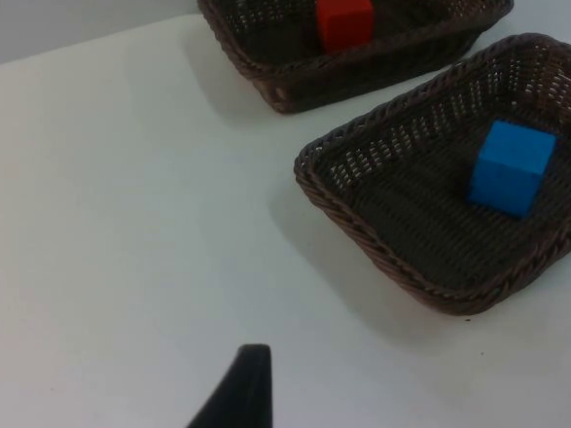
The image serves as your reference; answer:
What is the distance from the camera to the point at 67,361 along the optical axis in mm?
440

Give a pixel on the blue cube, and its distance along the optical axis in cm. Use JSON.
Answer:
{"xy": [511, 168], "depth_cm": 45.9}

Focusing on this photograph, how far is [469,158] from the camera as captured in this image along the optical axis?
0.538 metres

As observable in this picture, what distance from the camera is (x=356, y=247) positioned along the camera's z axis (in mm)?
495

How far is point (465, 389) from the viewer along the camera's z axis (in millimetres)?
410

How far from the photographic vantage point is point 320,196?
1.475 feet

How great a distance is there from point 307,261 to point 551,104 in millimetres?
281

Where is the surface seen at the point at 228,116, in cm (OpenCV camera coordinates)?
(-5.9, -10.1, 61.5)

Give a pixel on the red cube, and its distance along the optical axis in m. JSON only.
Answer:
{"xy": [343, 17], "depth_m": 0.603}

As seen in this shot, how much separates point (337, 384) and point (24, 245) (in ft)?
0.958

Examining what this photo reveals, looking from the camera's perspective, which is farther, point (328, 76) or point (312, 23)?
point (312, 23)

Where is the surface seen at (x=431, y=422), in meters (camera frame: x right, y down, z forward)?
(0.097, 0.138, 0.396)

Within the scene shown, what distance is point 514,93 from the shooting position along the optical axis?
0.578 metres

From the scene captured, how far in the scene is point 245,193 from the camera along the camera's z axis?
0.543 metres

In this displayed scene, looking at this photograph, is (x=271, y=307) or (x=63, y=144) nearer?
(x=271, y=307)

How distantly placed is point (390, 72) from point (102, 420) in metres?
0.415

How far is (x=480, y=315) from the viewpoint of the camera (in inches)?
17.59

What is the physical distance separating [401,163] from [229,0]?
279mm

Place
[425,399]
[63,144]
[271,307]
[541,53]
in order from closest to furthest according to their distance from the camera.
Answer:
[425,399]
[271,307]
[541,53]
[63,144]
